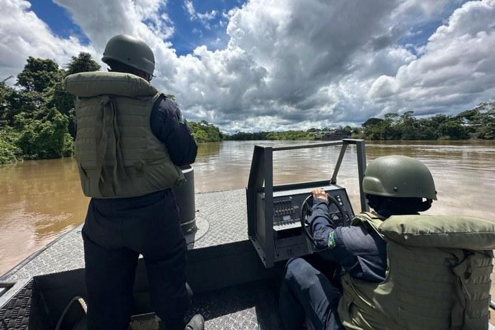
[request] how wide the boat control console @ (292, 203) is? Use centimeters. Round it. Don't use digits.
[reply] eighty-five centimetres
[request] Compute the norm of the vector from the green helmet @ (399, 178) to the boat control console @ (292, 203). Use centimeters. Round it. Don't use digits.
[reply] sixty-six centimetres
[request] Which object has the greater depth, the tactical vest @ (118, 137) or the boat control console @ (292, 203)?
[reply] the boat control console
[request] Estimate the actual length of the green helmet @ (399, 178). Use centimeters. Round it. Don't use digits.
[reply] twenty-nine centimetres
